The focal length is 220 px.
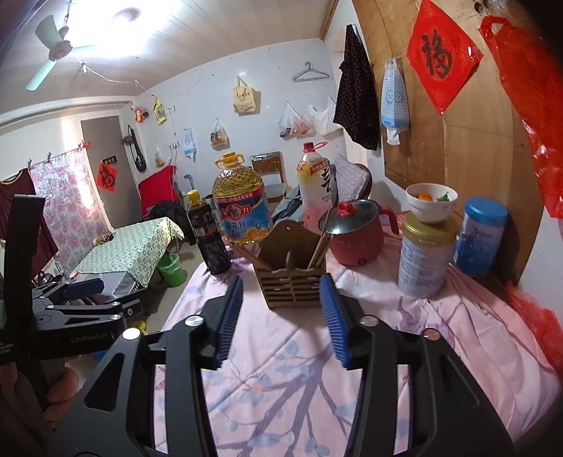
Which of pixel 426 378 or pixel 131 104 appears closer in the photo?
pixel 426 378

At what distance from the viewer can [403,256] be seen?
0.424m

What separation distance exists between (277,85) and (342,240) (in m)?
2.363

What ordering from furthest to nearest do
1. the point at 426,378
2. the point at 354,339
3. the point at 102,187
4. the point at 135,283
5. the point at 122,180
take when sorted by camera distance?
the point at 122,180
the point at 102,187
the point at 135,283
the point at 354,339
the point at 426,378

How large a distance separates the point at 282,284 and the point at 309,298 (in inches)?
2.75

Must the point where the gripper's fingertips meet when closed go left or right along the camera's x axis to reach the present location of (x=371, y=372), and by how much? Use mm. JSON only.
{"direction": "right", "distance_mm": 29}

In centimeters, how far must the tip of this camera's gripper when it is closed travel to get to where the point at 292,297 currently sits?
35.7

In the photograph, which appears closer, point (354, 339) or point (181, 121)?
point (354, 339)

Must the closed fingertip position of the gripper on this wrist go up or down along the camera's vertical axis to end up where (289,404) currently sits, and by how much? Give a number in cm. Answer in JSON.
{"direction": "down", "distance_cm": 26.5}

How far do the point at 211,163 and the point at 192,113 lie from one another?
736mm

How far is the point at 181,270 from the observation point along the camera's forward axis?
1.881 m

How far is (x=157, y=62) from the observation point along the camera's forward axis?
59.22 inches

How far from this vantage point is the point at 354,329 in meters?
0.081

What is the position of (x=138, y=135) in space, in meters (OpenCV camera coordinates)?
(-2.070, -1.289, 2.424)

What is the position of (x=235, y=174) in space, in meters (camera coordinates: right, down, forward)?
(-0.143, -0.156, 0.644)

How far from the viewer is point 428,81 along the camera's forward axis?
52.0 cm

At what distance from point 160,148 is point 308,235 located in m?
2.957

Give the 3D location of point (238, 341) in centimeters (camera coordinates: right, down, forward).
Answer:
(-9.6, 25.3, 41.3)

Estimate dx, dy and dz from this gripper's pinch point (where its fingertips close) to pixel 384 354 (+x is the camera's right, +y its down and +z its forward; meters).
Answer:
(0.037, 0.012, -0.066)

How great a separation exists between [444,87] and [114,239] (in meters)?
2.720

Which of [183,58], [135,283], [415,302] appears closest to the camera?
[415,302]

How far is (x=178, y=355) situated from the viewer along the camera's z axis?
0.208ft

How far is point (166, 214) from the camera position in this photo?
7.516 feet

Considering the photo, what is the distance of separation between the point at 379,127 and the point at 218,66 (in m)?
2.147

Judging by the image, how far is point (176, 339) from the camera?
0.071 m

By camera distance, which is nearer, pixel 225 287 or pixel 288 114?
pixel 225 287

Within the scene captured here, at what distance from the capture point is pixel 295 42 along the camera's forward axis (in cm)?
189.2
